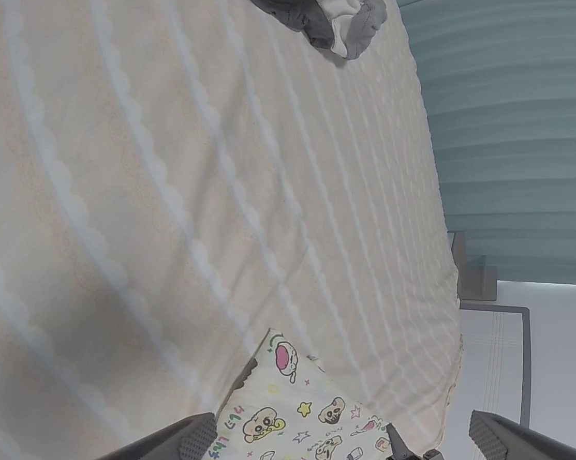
Question: What's the distance from my viewpoint to the point at <279, 405>, in mm? Answer in JSON.
Answer: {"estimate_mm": 262}

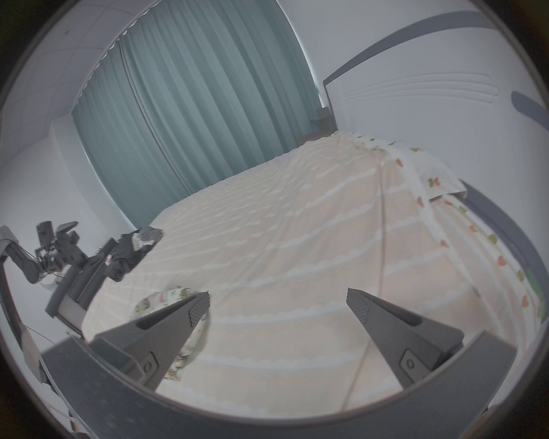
Question: What's the distance from my viewpoint to the point at <368, 184>, in mm? Answer in JSON.
Answer: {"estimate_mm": 286}

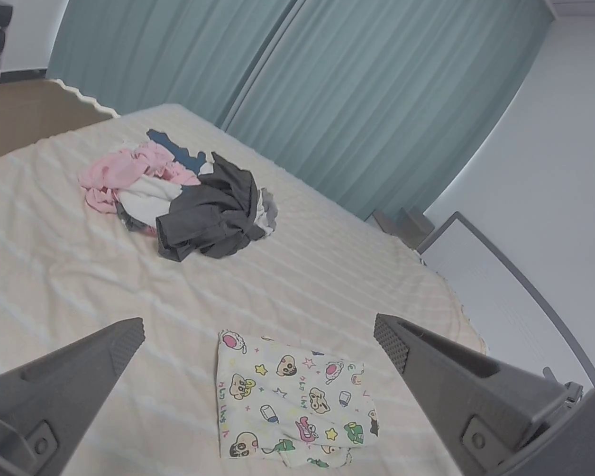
Question: What's the distance from my viewpoint to the point at <143, 212>, in mm? Answer in JSON.
Answer: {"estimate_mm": 426}

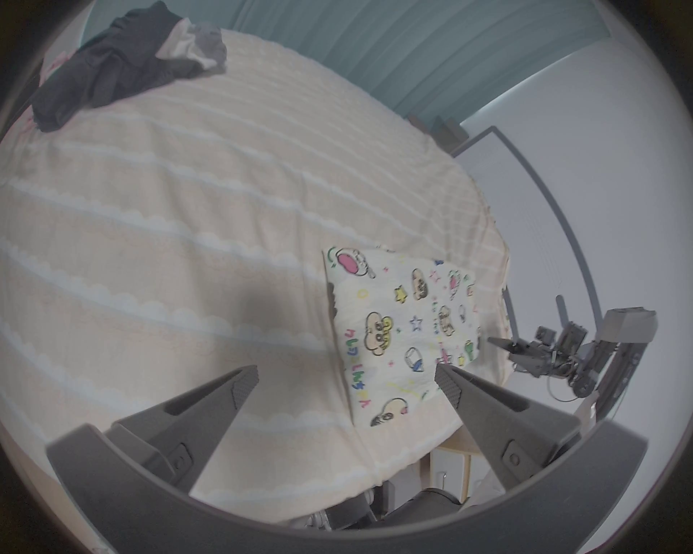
Question: What's the distance from my viewpoint to the point at <385, 384>, in mm? Answer in JSON.
Answer: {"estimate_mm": 172}

